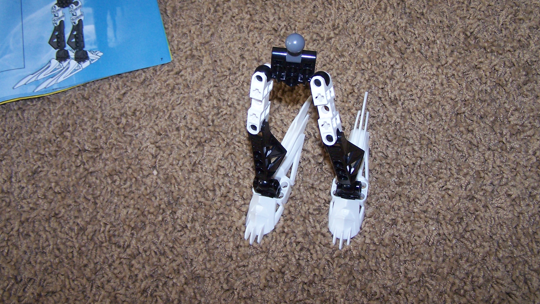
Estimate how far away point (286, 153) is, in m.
0.35
